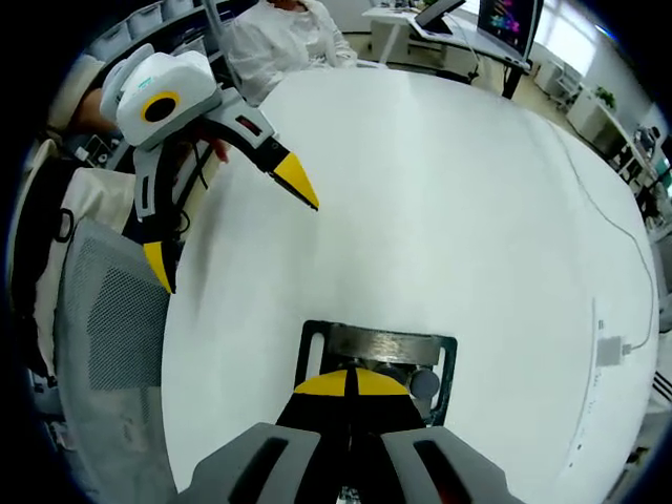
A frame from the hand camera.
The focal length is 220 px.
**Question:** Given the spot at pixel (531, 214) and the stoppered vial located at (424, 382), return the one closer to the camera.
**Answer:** Looks like the stoppered vial located at (424, 382).

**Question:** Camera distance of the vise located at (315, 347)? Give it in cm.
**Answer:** It's 18.5cm away.

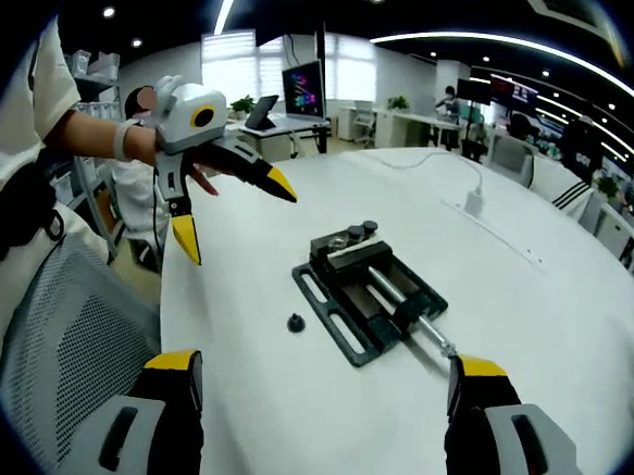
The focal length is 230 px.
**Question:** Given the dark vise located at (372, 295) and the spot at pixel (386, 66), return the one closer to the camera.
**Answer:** Looks like the dark vise located at (372, 295).

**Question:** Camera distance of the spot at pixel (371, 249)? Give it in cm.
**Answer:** It's 25.9cm away.

